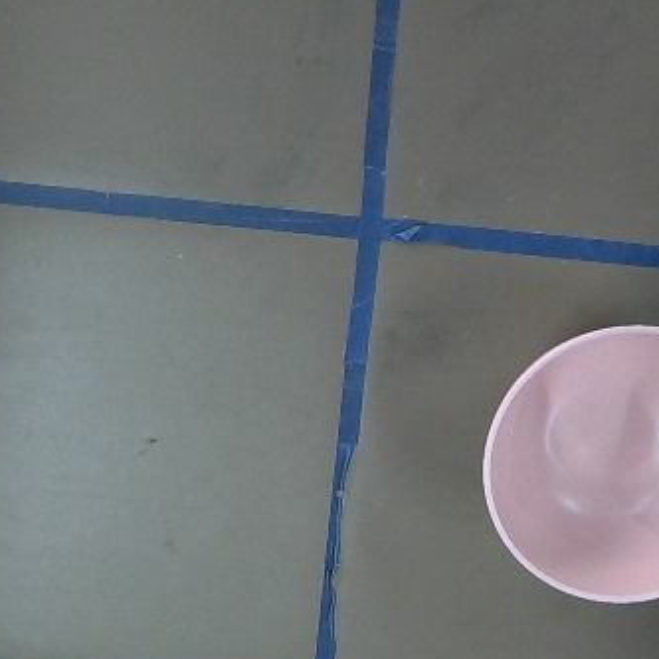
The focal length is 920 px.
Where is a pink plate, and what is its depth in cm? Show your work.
Pixel: (628, 448)
Endpoints: (628, 327), (628, 600)
Span in the image = 600 - 327 = 273 px
Physical span: about 12.0 cm
Depth = focal length * physical span / span in the image = 920 * 12.0 / 273 = 40.4 cm
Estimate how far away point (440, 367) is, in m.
0.43
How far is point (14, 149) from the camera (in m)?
0.40
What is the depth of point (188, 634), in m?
0.46
